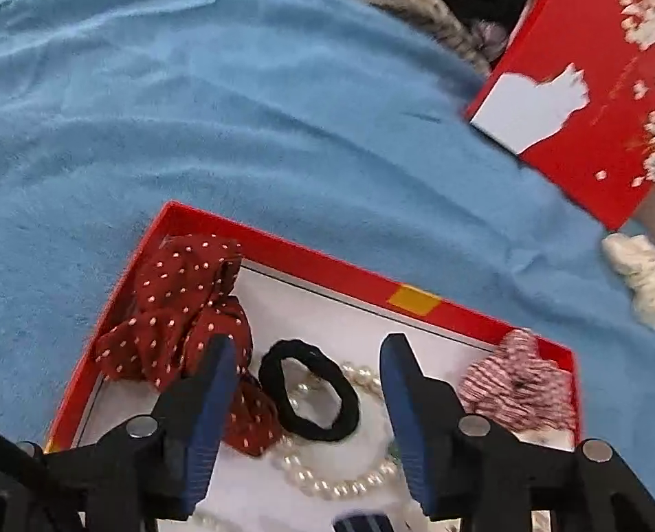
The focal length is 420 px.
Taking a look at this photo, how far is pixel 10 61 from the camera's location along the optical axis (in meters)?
0.216

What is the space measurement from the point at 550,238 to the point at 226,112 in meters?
0.298

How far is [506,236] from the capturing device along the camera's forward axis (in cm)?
31.8

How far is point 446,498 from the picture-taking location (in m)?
0.067

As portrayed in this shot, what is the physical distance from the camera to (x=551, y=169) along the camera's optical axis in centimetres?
39.5

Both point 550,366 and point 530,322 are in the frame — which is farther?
point 530,322

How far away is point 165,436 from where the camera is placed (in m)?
0.075

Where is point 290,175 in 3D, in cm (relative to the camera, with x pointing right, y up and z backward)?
(-2.3, 5.7, -26.3)

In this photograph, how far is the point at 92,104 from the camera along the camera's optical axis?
0.231 metres

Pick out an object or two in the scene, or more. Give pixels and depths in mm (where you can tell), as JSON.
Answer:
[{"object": "red box lid", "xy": [595, 86], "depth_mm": 335}, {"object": "white scrunchie", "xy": [643, 278], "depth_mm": 341}, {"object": "pearl bracelet", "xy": [341, 478]}, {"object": "dark red dotted scrunchie", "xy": [176, 309], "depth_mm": 146}, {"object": "red-rimmed tray", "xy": [332, 267], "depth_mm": 211}, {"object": "small black hair tie", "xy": [310, 399]}]

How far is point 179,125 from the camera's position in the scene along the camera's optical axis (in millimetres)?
249

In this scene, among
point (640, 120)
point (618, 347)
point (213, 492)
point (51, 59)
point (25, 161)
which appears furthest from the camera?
point (640, 120)

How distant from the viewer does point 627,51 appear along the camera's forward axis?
1.005 ft

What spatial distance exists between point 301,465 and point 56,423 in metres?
0.103

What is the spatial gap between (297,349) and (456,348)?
0.106 m

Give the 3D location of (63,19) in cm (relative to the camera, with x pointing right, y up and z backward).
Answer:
(-22.1, 20.3, -25.7)

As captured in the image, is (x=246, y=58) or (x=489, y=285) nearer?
(x=489, y=285)

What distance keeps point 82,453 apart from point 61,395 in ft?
0.354
